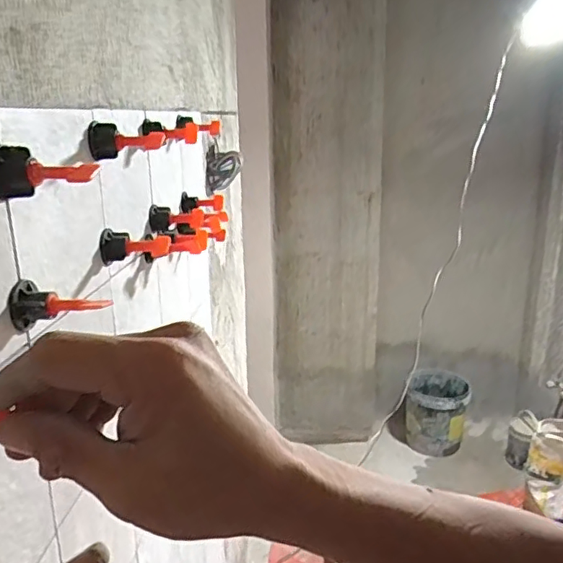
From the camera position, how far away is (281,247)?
2.794 m

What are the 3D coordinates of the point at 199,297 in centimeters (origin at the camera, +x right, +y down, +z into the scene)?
(-13.2, 2.6, 90.4)

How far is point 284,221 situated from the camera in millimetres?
2745

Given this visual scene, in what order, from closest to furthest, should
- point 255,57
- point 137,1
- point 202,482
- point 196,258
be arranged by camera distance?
point 202,482, point 137,1, point 196,258, point 255,57

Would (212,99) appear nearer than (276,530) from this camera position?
No

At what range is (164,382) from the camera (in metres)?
0.207

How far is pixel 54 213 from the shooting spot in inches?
16.23

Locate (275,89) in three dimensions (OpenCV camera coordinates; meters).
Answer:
(-0.028, -0.876, 2.570)

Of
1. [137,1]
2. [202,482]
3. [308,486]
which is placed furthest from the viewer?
[137,1]

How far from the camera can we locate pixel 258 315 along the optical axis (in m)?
2.707

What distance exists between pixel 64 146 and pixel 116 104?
0.194m

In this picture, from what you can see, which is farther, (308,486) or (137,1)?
(137,1)

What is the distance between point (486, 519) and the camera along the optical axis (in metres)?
0.274

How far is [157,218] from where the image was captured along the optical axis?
2.137ft

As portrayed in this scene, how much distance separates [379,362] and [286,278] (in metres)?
0.637

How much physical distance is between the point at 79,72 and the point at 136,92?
169 mm

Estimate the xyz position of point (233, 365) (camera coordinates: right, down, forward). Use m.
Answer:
(-0.129, 0.226, 1.511)

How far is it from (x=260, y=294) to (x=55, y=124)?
2.283 meters

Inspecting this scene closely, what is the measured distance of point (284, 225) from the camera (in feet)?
9.030

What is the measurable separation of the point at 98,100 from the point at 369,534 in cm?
46.4

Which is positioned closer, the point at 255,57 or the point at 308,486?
the point at 308,486

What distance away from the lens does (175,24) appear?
32.32 inches

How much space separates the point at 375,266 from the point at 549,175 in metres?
0.883
